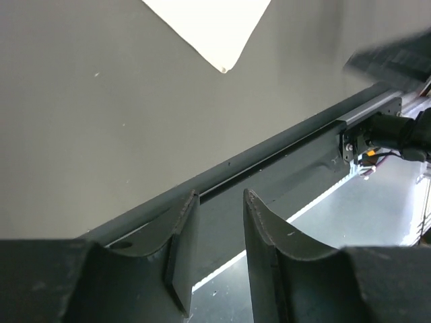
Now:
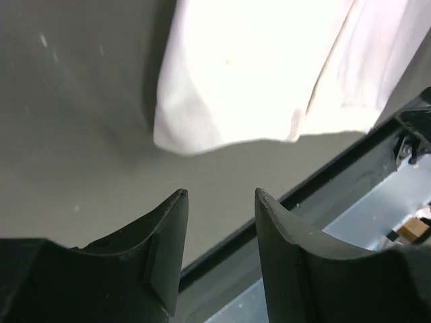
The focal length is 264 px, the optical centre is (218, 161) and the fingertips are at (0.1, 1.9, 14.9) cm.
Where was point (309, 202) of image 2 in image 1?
[270, 171]
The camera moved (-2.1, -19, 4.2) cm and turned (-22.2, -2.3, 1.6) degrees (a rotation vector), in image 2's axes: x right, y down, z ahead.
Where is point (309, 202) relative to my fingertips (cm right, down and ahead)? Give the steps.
Same point in image 1: (270, 171)
Lens distortion: small
Without the rotation = (270, 171) rotated by (22.2, 2.3, -1.6) degrees = (284, 63)
Parallax in y = 63 - 202 = -139 px
Pixels from centre = 63 - 161 = -98 px
Depth = (focal length * move down - pixels from centre * move ahead) / parallax = (264 * (-19) - (-98) * 4.2) / (-139) = (-5016 - (-411.6)) / (-139) = -4604.4 / (-139) = 33.1 cm
Right of the camera = (x - centre x) * depth / focal length = (309 - 218) * 33.1 / 264 = 11.4 cm
Down from the camera = (y - centre y) * depth / focal length = (202 - 161) * 33.1 / 264 = 5.1 cm
From the fingertips = (right, down, depth) - fingertips = (11.4, 5.1, 33.1) - (0.1, 1.9, 14.9) = (11.3, 3.2, 18.2) cm
Between the fingers? no
